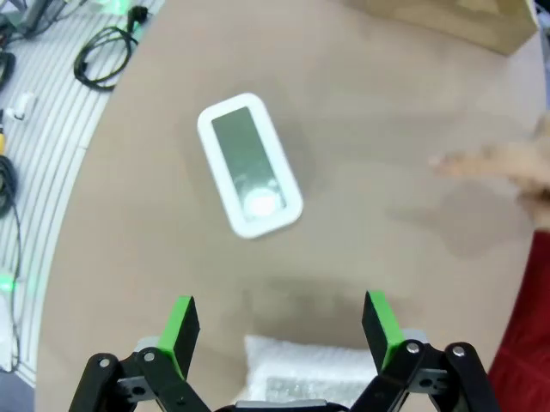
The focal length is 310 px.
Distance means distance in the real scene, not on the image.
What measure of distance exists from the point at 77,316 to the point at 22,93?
1.827ft

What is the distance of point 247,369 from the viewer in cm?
32.1

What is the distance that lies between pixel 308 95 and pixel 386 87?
0.098m

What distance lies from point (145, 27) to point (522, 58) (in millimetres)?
684

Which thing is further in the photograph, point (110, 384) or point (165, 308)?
point (165, 308)

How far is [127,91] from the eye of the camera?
1.166 feet

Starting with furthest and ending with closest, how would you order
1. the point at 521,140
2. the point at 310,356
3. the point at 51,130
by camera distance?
the point at 51,130 > the point at 521,140 > the point at 310,356

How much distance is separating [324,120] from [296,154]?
0.173 ft

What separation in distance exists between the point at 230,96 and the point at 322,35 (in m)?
0.144

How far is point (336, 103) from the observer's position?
0.343 meters

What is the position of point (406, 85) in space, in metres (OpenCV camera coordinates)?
(0.163, -0.158, 0.342)

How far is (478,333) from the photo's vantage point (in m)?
0.313

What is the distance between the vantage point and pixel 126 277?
335mm

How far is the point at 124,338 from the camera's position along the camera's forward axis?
32.8cm

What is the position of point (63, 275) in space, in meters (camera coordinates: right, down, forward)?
(-0.278, 0.083, 0.338)

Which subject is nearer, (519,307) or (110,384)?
(110,384)

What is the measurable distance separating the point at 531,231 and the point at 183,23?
552mm

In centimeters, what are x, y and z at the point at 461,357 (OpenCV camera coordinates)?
(6.8, 5.3, 9.1)

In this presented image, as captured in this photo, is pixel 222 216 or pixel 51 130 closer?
pixel 222 216

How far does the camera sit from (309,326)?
1.059ft

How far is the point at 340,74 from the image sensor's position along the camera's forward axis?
346 millimetres

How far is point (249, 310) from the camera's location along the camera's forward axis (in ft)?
1.072

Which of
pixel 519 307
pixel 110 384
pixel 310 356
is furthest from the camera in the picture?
pixel 519 307
